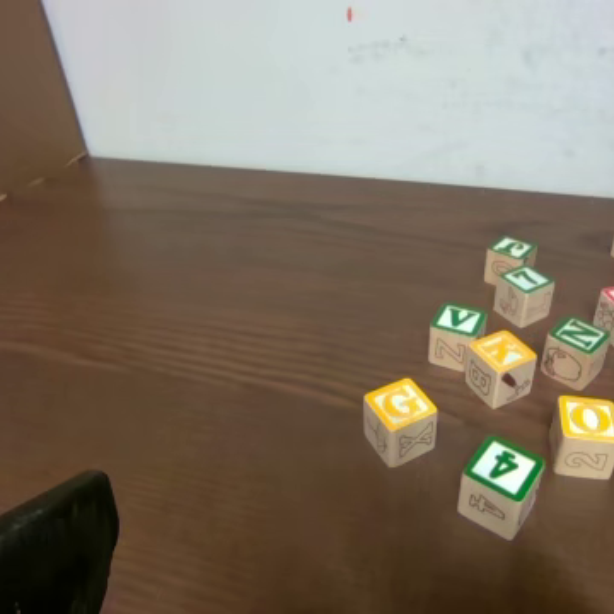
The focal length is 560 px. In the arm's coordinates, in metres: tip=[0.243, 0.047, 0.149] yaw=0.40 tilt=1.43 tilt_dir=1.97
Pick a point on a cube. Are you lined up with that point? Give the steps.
Cube: at (498, 486)
Spot straight below the gripper: below the picture
Offset right in the picture ~ 0.056 m
Offset up in the picture ~ 0.102 m
Picture right, in the arm's axes = (cos(yaw), sin(yaw)) = (cos(0.40), sin(0.40)) = (0.921, 0.389)
Picture up, in the arm's axes = (-sin(yaw), cos(yaw)) = (-0.389, 0.921)
Move = offset right * picture right + offset up * picture up = 0.056 * (0.921, 0.389) + 0.102 * (-0.389, 0.921) = (0.012, 0.116) m
New position = tip + move = (0.243, 0.047) + (0.012, 0.116) = (0.255, 0.163) m
Distance to move = sqrt(0.012**2 + 0.116**2) = 0.117 m
Lined up (within 0.02 m)? 0.117 >= 0.02, so no
